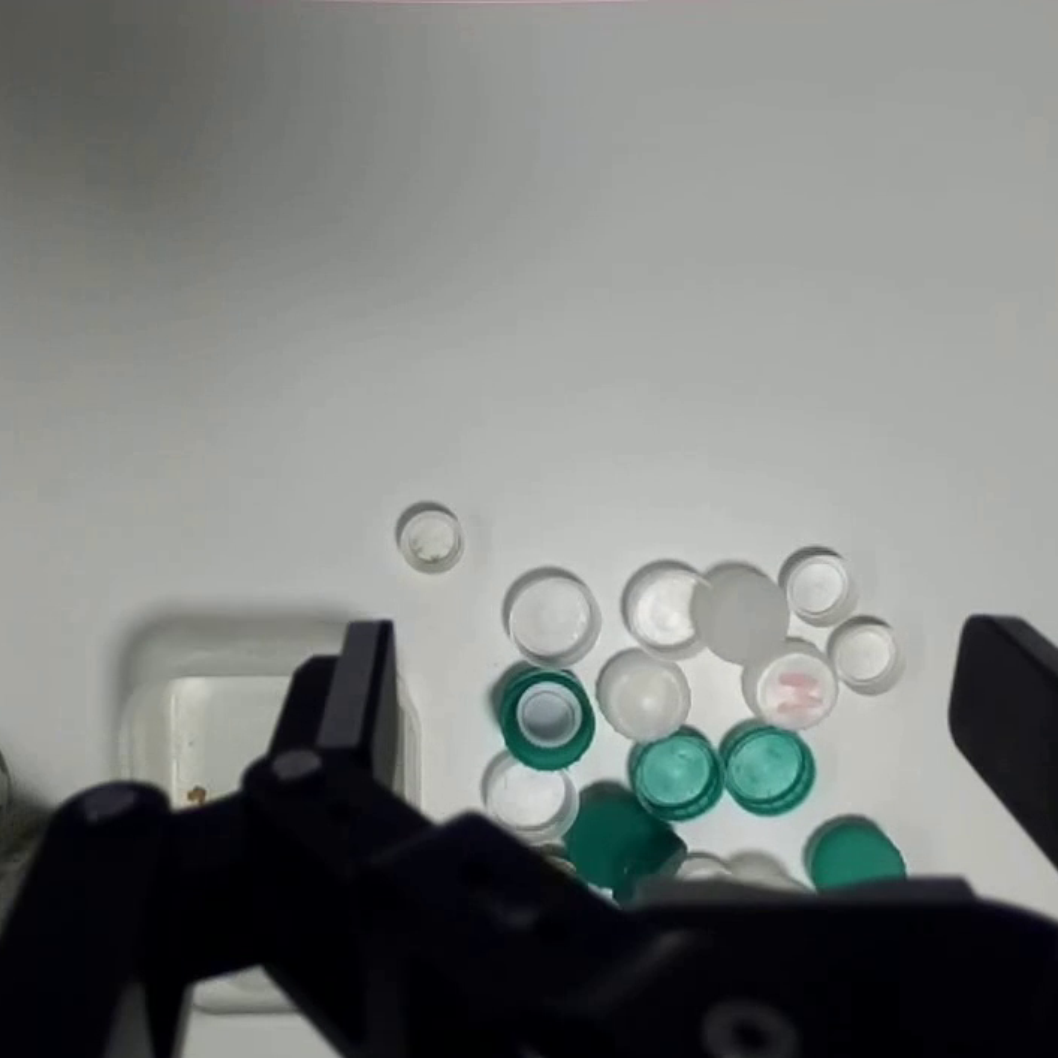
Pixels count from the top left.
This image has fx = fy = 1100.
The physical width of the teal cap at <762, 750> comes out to 0.039 m.
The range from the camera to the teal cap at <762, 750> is 0.472 m.
